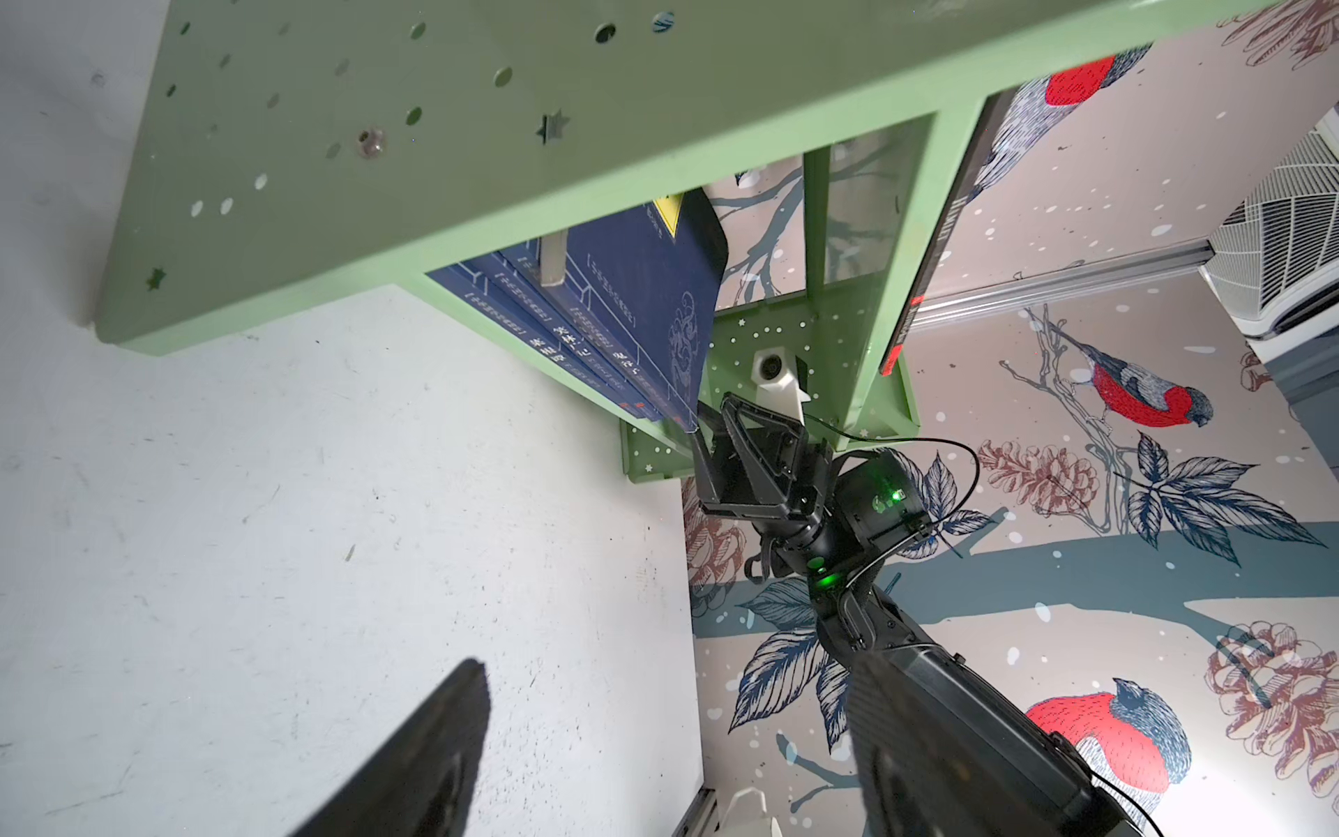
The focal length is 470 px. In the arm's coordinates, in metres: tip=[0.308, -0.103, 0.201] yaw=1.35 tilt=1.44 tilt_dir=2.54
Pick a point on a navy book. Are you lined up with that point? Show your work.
Navy book: pixel (462, 280)
Spot straight below the gripper: (55, 736)
Gap right in the image ≈ -0.036 m, ignoring height (the point only appears right of the landing spot because of the viewpoint)
Gap up in the image ≈ 0.100 m
Image right, in the arm's axes = (cos(yaw), sin(yaw)) = (cos(1.35), sin(1.35)) = (0.219, 0.976)
Image up, in the arm's axes = (-sin(yaw), cos(yaw)) = (-0.976, 0.219)
Move = gap right · image right + gap up · image up = -0.036 · (0.219, 0.976) + 0.100 · (-0.976, 0.219) = (-0.105, -0.013) m
Target = tip + move = (0.308, -0.103) + (-0.105, -0.013) = (0.203, -0.116) m
Distance to move = √((-0.105)² + (-0.013)²) = 0.106 m
Lined up (within 0.02 m)? 0.106 ≥ 0.02, so no
